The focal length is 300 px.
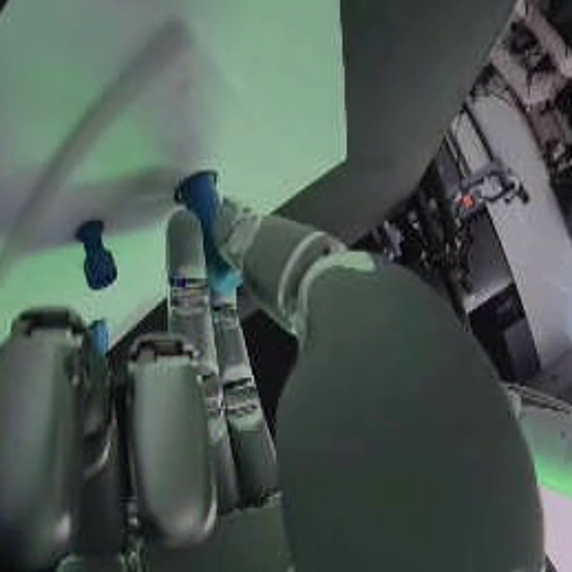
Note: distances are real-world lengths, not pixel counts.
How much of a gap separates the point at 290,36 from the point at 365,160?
0.572 feet

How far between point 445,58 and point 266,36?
0.472 feet

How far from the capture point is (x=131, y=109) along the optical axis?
81 millimetres

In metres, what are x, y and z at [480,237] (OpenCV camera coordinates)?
(1.012, -0.227, 1.360)

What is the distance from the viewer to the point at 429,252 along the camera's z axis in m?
0.551

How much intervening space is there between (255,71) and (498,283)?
1.647m

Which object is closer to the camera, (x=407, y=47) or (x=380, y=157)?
(x=407, y=47)

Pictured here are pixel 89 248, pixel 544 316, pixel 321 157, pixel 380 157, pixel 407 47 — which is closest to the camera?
pixel 89 248

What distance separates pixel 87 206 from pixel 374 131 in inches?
7.76

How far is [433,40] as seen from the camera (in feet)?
0.470

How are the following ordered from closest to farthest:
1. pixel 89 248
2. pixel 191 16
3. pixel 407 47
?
1. pixel 191 16
2. pixel 89 248
3. pixel 407 47

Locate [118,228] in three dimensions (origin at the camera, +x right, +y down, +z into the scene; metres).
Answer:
(-0.076, -0.022, 0.123)

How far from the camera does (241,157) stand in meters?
0.146

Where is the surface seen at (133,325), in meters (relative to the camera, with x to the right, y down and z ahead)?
(-0.144, 0.027, 0.258)

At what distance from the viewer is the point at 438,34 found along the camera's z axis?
0.456 feet

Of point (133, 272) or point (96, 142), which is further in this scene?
point (133, 272)

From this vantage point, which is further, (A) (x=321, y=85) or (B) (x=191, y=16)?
(A) (x=321, y=85)

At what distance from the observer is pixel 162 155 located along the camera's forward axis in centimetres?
10.7

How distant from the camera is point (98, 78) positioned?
0.067 metres

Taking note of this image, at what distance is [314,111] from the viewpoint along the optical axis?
0.492 feet

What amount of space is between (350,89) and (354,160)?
94mm

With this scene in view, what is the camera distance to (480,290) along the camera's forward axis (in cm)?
132.6

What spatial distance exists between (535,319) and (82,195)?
10.034 feet
